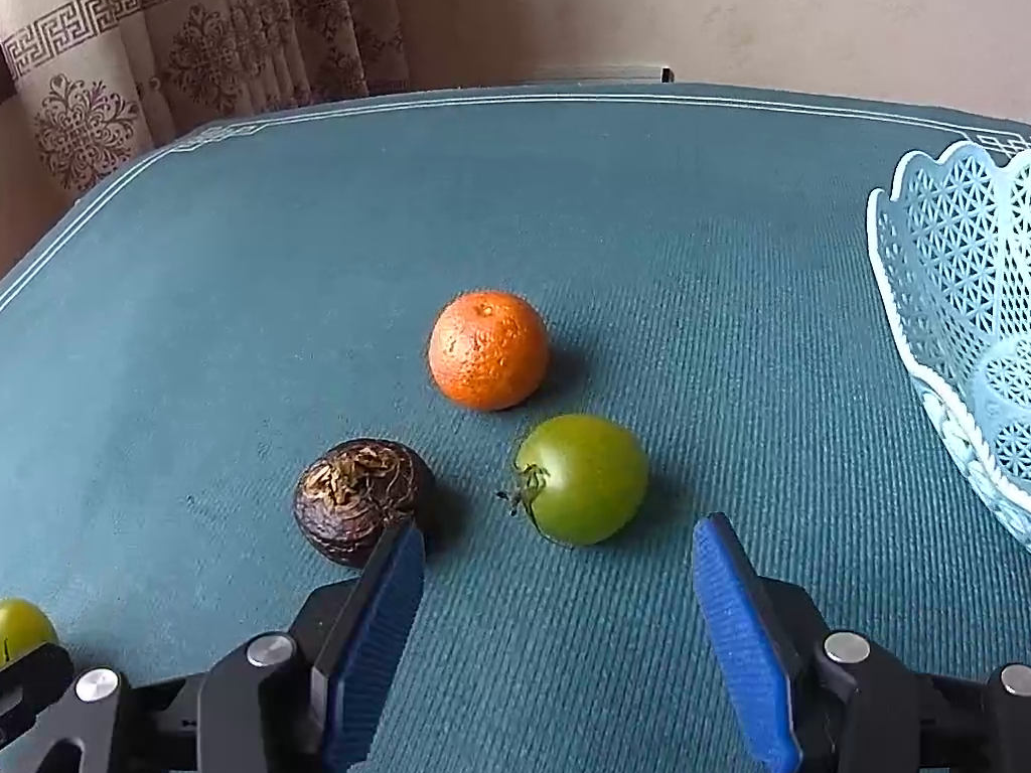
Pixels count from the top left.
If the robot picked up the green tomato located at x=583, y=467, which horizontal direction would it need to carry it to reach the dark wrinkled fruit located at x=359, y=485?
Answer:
Left
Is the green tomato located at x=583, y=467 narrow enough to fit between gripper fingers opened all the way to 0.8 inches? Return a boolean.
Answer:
False
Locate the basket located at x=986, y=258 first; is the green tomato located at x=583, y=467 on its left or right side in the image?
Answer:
Left
